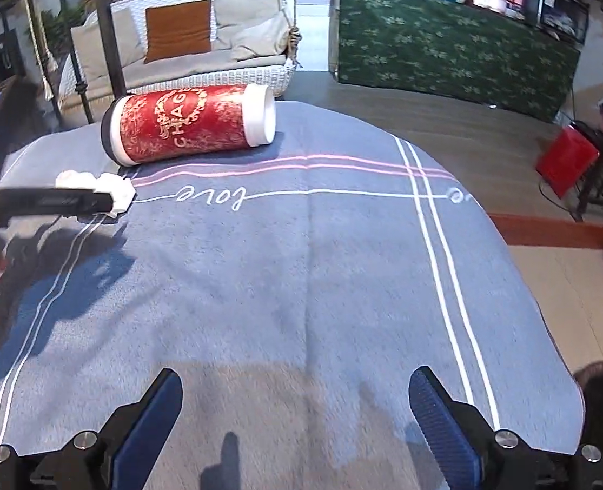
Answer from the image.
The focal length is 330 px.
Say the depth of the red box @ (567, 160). 119 centimeters
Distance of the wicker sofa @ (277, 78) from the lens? 124 centimeters
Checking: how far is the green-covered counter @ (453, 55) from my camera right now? 184 centimeters
